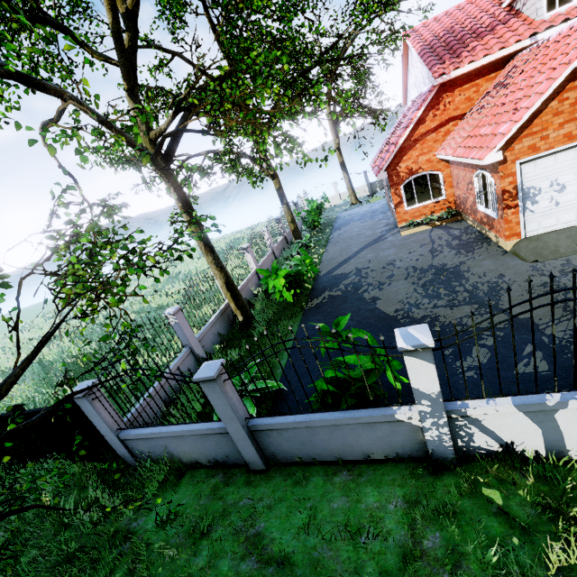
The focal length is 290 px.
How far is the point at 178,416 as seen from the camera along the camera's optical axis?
7570mm

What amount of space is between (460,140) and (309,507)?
1369 cm

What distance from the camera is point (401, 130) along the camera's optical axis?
14992mm

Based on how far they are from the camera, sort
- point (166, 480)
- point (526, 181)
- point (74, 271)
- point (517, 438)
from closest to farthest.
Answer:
point (74, 271), point (517, 438), point (166, 480), point (526, 181)

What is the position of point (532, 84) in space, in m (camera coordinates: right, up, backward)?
(7.36, 6.16, -8.70)

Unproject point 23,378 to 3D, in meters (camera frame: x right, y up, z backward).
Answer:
(-13.19, -4.47, -14.38)

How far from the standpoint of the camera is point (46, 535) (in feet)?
19.2

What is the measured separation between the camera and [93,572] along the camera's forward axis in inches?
189

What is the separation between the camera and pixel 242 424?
5.16 m

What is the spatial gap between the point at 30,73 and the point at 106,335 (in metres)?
8.07

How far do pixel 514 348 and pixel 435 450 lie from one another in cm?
198

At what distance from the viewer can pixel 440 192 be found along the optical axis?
15.0 meters

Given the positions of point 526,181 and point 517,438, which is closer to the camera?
point 517,438

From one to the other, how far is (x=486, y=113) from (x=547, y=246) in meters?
5.71

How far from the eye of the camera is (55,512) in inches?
248

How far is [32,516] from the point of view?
6.38 metres

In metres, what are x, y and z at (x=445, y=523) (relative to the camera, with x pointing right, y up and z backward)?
(2.05, -3.07, -3.77)

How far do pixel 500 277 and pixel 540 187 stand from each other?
3225 millimetres

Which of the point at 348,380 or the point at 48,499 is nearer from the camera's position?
the point at 348,380

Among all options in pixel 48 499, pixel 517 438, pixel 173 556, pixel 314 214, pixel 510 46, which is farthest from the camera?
pixel 314 214

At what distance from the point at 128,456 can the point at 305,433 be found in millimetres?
4479

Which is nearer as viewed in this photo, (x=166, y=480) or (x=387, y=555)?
(x=387, y=555)

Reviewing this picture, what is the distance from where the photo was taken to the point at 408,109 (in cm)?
1764
